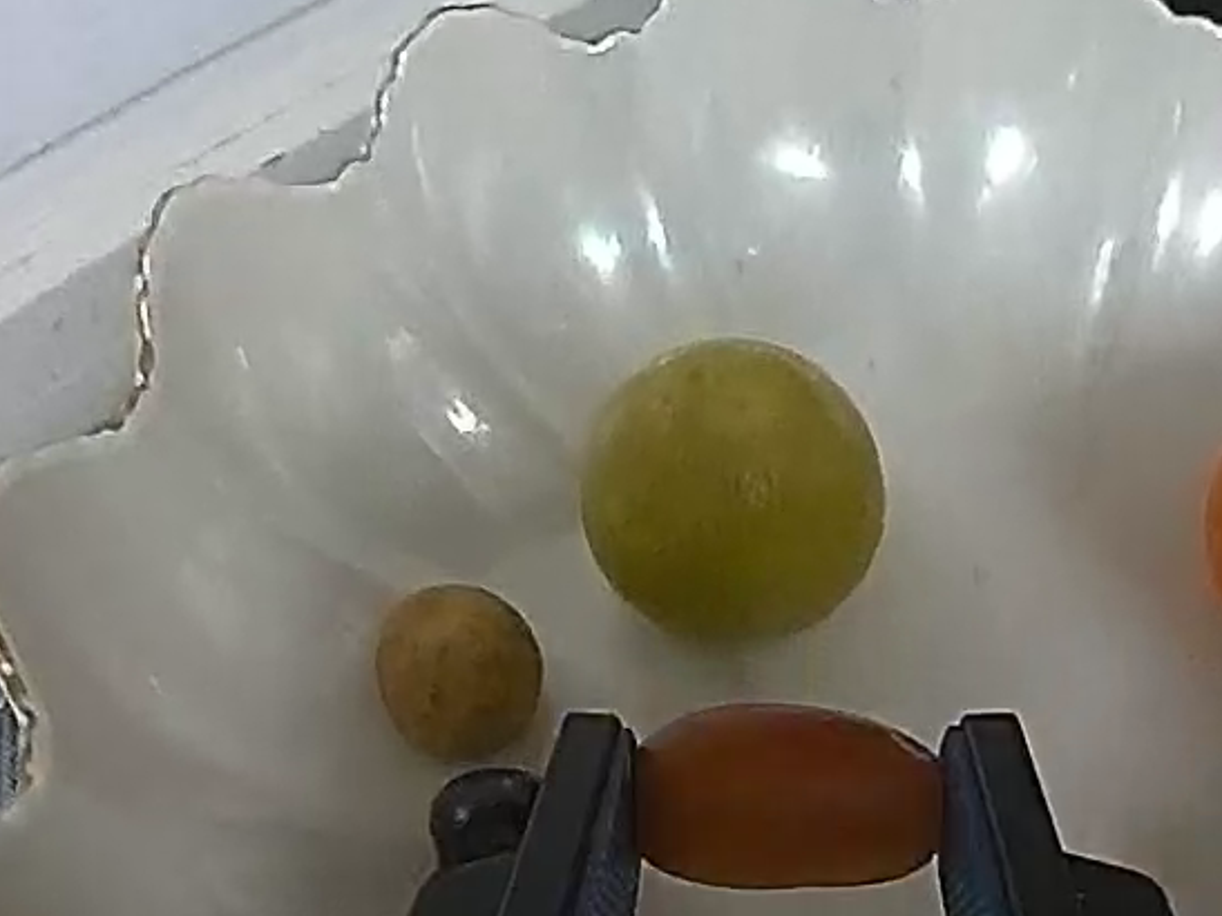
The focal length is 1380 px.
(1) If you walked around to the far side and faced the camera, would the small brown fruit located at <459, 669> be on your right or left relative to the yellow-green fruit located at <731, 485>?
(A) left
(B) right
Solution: B
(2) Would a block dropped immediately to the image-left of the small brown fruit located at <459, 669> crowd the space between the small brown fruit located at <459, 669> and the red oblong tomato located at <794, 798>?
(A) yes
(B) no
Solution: B
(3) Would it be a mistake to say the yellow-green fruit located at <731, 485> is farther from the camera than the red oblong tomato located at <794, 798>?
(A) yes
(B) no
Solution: B
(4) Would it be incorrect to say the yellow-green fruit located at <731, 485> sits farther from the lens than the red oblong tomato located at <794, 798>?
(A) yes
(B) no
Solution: B
